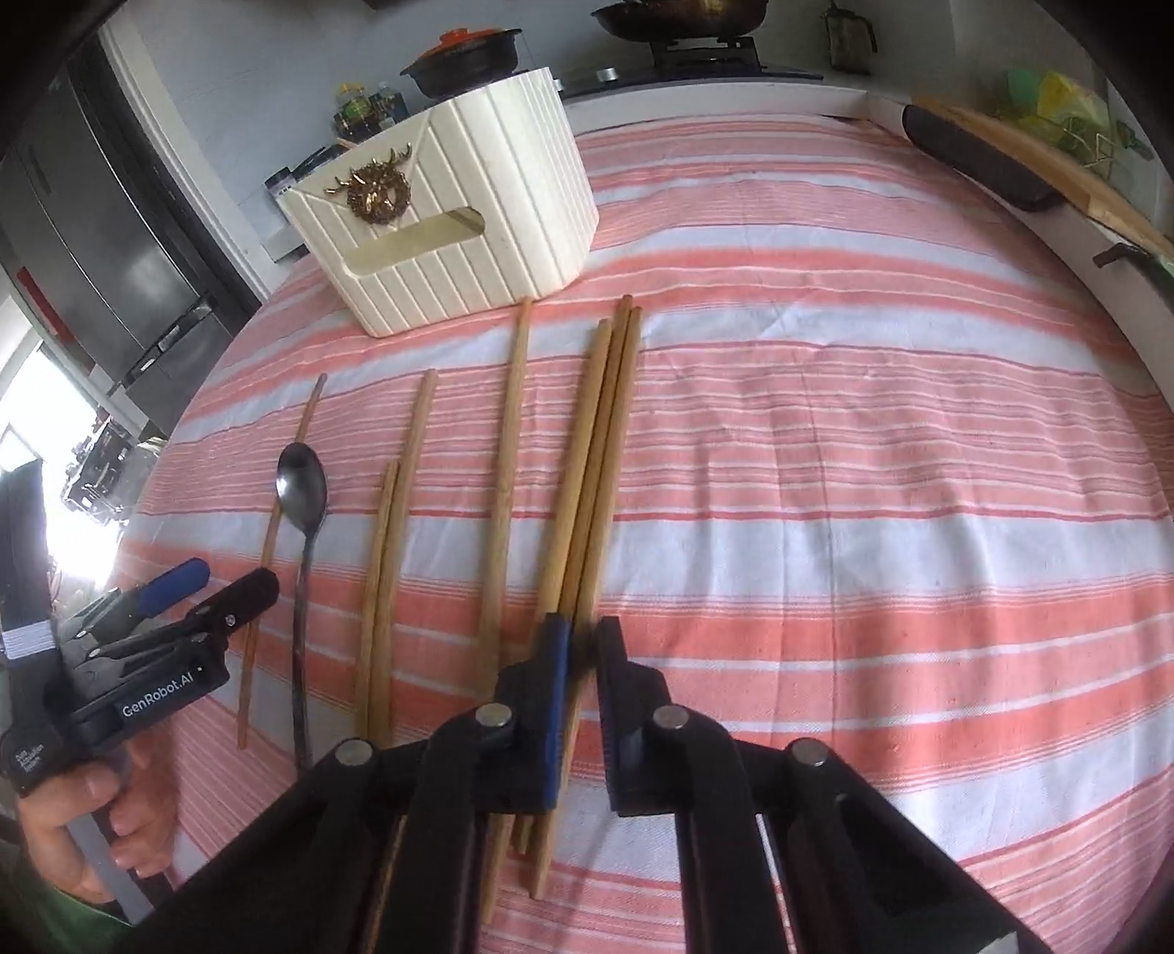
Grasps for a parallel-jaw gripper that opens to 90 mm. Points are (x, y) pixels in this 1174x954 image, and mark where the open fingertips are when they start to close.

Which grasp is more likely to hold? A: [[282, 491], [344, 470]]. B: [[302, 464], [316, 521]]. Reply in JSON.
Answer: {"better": "A", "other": "slips"}

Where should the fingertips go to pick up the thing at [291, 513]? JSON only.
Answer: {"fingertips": [[273, 506], [349, 468]]}

